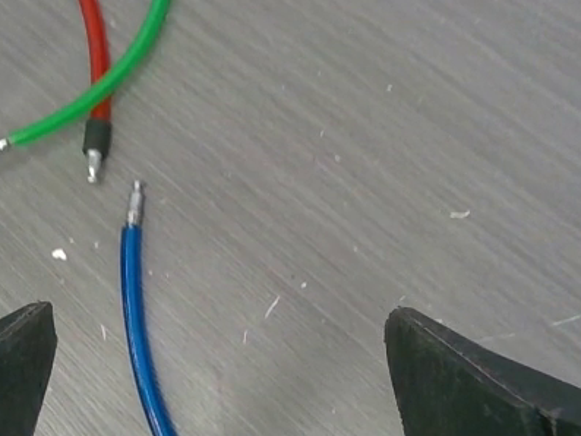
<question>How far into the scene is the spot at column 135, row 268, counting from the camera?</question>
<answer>Approx. 14.8 inches.</answer>
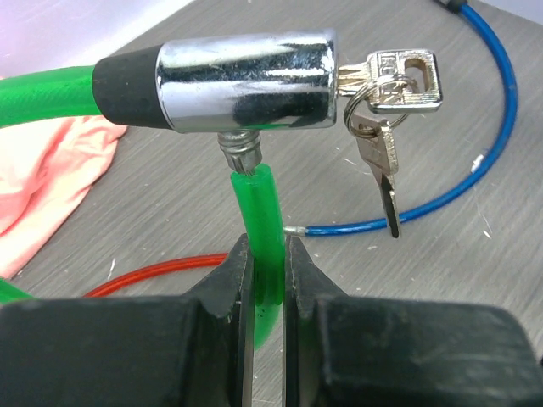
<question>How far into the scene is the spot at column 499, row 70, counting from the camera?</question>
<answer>Approx. 18.2 inches.</answer>
